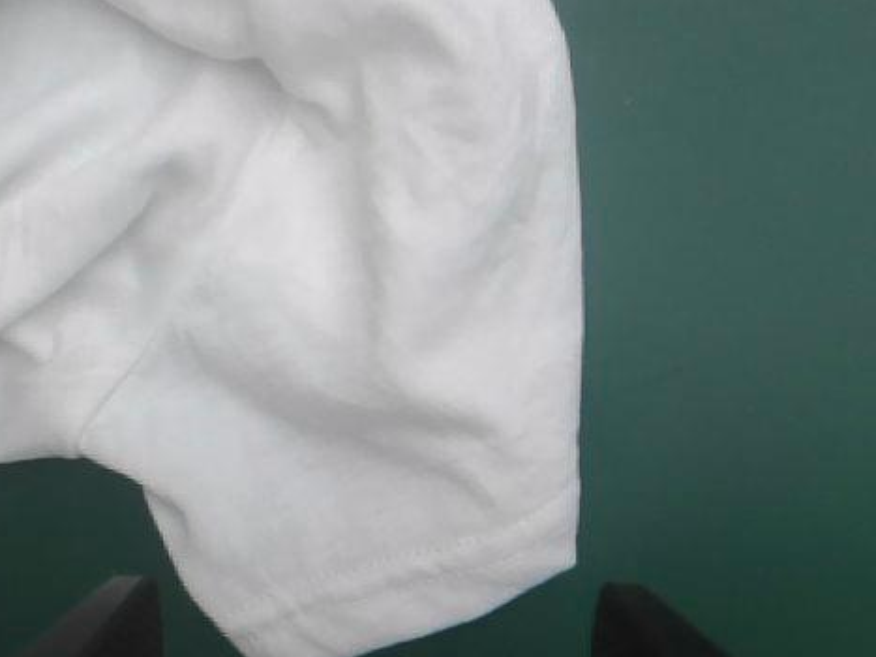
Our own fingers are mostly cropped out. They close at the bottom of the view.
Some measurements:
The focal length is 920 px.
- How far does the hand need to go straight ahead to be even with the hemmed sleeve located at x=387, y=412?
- 3.4 inches.
